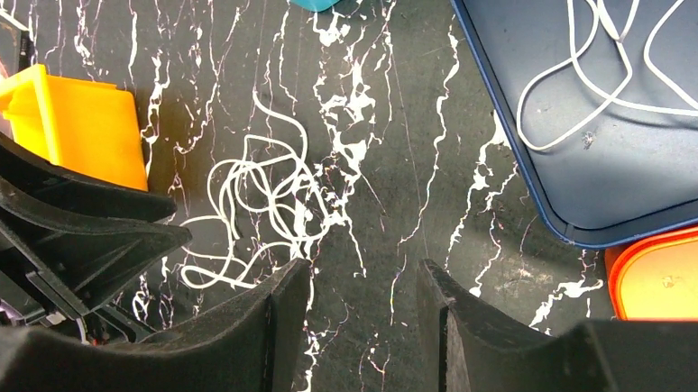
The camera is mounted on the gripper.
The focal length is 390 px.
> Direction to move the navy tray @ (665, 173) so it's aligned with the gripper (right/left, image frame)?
left
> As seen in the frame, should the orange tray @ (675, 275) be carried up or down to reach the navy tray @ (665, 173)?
up
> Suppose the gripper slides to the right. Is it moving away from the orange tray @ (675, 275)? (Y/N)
N
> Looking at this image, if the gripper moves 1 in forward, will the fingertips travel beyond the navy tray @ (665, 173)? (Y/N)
N
